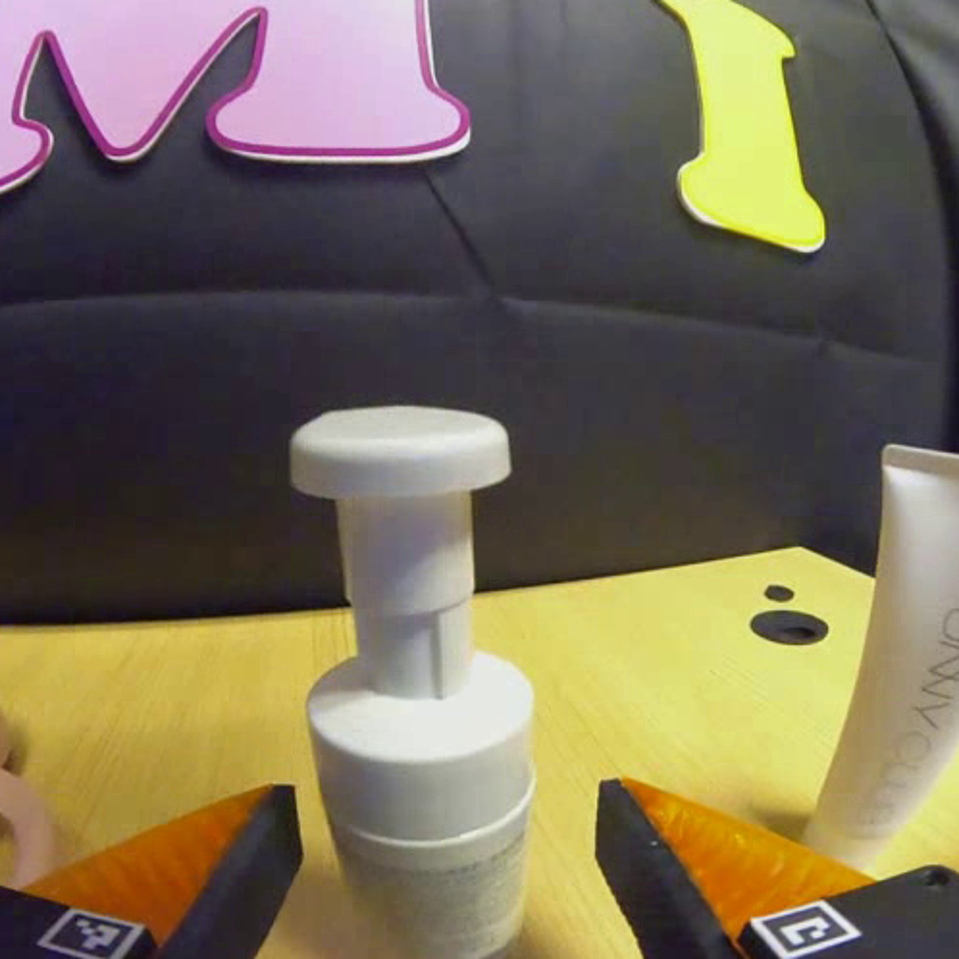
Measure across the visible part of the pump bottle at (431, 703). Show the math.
Physical size: about 4.1 cm
Edges: (306, 711), (533, 697)
Size in pixels = sqrt((533 - 306)^2 + (711 - 697)^2) = 227 px
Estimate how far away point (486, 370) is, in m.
0.388
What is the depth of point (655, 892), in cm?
8.9
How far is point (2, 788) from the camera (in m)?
0.170
